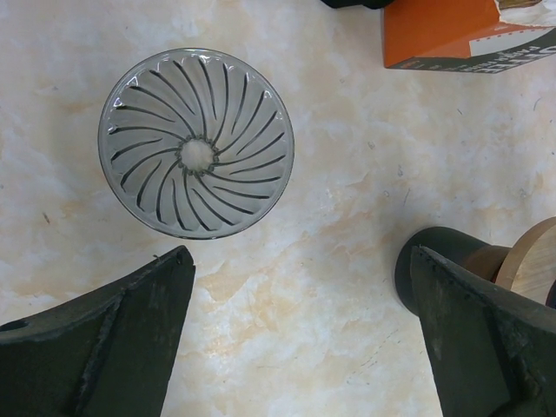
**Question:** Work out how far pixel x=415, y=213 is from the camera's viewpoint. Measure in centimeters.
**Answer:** 35.2 centimeters

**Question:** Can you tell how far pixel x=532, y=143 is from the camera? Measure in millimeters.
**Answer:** 386 millimeters

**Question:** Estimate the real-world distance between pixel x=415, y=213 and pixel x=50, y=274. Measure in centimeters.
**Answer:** 30.7 centimeters

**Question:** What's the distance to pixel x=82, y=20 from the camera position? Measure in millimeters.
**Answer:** 278 millimeters

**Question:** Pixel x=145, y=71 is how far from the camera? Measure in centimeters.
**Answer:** 21.3 centimeters

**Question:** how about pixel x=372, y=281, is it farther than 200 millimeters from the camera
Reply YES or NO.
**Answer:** YES

